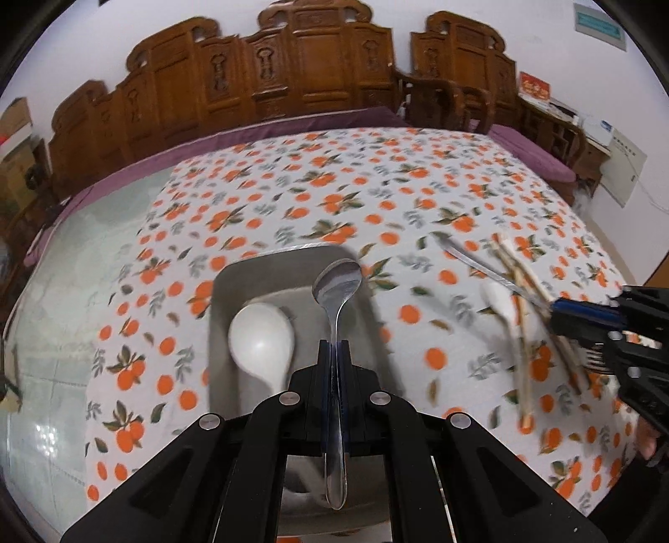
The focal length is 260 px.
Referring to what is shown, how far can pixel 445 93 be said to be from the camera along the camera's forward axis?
23.29 inches

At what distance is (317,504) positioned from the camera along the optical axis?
5.34 inches

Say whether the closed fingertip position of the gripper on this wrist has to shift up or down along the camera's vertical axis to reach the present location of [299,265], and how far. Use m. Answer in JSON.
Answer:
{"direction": "up", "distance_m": 0.052}

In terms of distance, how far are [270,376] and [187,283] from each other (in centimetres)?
16.6

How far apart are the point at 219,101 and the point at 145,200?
82.1 cm

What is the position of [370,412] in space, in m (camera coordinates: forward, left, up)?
(0.075, -0.012, -0.041)

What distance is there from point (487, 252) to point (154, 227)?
1.637 ft

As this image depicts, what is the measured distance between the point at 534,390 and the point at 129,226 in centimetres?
64.2

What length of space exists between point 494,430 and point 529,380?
0.064 m

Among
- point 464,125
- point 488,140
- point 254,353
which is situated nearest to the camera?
point 254,353

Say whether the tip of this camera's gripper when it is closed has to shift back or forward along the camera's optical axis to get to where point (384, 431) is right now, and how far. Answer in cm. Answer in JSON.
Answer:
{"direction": "back", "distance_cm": 6.3}

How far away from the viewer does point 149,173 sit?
780 millimetres

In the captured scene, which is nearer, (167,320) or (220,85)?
(167,320)

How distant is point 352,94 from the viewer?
37.37 inches

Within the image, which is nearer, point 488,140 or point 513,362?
point 513,362

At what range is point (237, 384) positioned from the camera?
19.4 cm

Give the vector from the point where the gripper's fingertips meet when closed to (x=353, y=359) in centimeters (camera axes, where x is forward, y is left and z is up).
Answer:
(7.9, -1.6, -2.8)

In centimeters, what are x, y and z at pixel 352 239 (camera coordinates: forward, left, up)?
(29.8, -2.2, 5.2)

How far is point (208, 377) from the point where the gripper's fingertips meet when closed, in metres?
0.090

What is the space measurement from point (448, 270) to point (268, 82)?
1.158 m

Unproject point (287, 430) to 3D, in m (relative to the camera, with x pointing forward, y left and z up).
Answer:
(0.069, 0.014, -0.045)

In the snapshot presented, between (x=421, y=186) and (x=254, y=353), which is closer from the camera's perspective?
(x=254, y=353)

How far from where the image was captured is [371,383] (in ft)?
0.291

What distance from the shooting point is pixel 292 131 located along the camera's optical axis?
0.841 m

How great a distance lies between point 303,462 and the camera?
0.156m

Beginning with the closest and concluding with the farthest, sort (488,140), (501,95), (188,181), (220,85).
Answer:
(188,181)
(488,140)
(220,85)
(501,95)

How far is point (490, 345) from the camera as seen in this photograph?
0.208 metres
